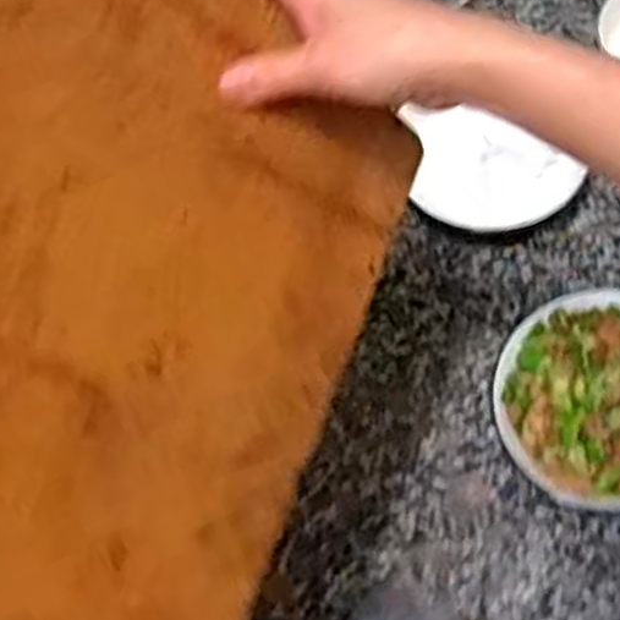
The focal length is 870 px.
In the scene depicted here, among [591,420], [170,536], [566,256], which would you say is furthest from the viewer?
[566,256]

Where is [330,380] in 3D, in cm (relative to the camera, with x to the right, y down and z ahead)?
(1.2, 3.8, 45.6)

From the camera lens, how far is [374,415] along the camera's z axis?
0.691 metres

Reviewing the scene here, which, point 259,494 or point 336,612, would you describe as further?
point 336,612

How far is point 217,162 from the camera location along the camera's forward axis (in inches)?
16.10

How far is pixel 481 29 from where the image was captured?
36.1 centimetres

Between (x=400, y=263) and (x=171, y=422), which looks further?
(x=400, y=263)

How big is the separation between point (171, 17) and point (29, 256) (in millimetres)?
117

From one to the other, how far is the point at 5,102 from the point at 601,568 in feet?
1.593

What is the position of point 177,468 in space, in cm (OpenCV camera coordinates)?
(-5.8, 7.3, 40.6)

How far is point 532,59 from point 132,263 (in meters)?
0.187

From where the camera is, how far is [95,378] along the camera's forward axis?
1.253ft

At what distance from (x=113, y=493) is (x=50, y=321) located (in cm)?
7.8

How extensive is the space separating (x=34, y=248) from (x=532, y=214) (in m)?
0.475

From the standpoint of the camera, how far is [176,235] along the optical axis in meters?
0.399

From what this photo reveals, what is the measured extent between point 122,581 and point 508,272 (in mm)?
442

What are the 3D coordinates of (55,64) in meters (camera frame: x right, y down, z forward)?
(-0.095, -0.093, 0.368)

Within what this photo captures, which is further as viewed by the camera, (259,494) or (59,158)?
(259,494)

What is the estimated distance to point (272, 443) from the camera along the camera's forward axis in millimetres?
435

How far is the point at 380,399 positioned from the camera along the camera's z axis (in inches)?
27.38

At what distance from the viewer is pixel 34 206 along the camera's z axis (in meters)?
0.364

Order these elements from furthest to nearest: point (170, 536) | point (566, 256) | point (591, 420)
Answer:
1. point (566, 256)
2. point (591, 420)
3. point (170, 536)

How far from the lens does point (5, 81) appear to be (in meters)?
0.358
